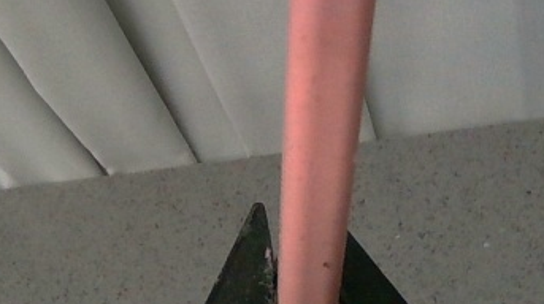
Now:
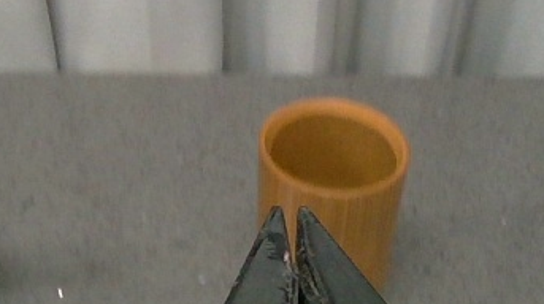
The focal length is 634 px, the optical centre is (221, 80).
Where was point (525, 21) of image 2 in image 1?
out of view
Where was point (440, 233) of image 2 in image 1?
out of view
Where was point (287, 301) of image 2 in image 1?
on the gripper
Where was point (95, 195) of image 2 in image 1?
out of view
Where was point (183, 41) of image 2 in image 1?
out of view
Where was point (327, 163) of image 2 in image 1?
out of view
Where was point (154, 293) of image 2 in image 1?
out of view
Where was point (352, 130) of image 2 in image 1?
out of view
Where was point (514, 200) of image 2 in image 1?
out of view
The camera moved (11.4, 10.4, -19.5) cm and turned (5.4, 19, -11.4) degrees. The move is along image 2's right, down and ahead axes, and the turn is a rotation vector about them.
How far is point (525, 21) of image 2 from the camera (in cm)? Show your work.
Match in image 1: out of view, so can't triangulate
Estimated depth ~ 62.7 cm
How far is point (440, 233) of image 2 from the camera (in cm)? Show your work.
Match in image 1: out of view, so can't triangulate
Estimated depth ~ 46.2 cm
